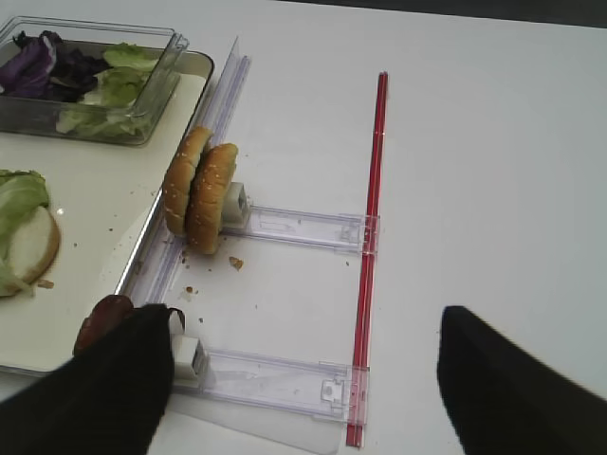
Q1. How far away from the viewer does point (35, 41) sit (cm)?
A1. 49.8 cm

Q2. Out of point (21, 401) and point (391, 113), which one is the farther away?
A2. point (391, 113)

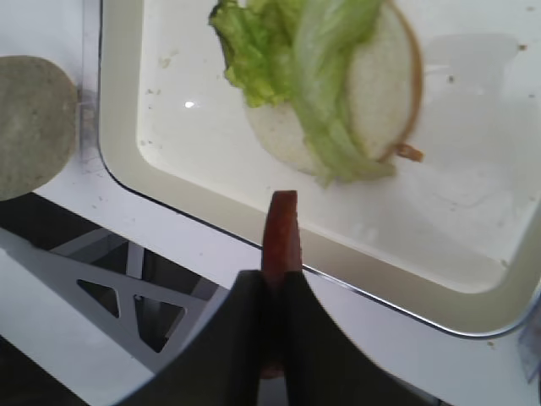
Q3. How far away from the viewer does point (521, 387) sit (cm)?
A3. 22.1 cm

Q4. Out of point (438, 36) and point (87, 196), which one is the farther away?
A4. point (87, 196)

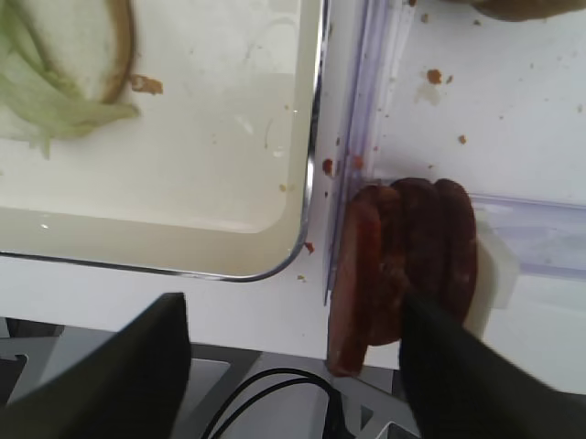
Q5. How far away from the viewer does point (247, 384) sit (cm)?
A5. 37.0 cm

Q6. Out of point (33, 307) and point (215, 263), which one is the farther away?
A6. point (33, 307)

